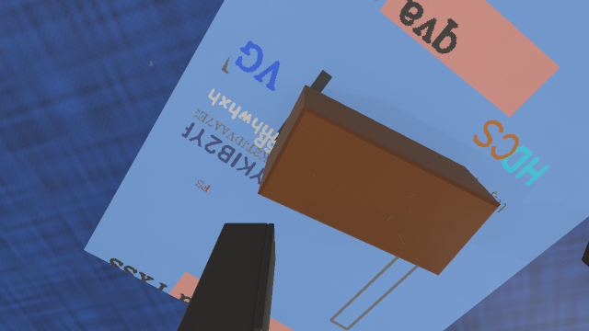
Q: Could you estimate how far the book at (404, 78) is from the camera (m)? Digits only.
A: 0.11
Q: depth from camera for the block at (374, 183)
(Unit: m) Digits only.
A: 0.09
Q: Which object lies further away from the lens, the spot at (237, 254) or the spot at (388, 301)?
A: spot at (388, 301)
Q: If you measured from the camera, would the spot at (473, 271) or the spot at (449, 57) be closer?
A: spot at (449, 57)
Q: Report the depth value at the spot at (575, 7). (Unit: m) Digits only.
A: 0.10
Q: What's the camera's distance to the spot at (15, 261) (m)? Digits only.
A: 0.16
